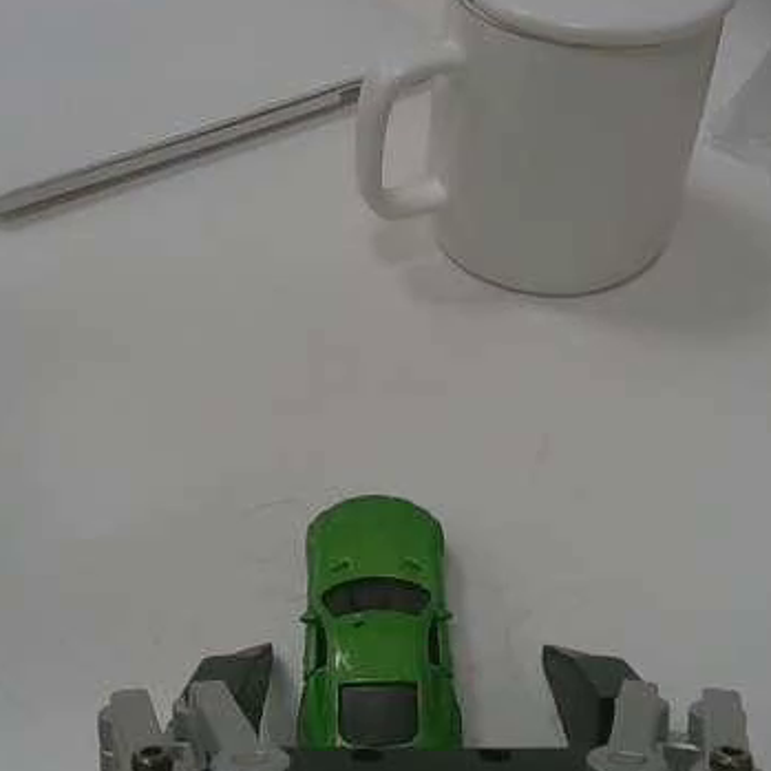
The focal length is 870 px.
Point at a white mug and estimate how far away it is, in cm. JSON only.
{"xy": [575, 111], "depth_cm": 25.4}
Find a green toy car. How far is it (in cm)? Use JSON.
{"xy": [378, 624], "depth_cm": 21.1}
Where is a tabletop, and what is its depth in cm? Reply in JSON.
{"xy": [67, 403], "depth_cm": 28.4}
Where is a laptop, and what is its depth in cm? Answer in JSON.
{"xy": [135, 38], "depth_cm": 39.4}
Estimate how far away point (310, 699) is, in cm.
20.6
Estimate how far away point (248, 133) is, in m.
0.364
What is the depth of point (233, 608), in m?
0.241
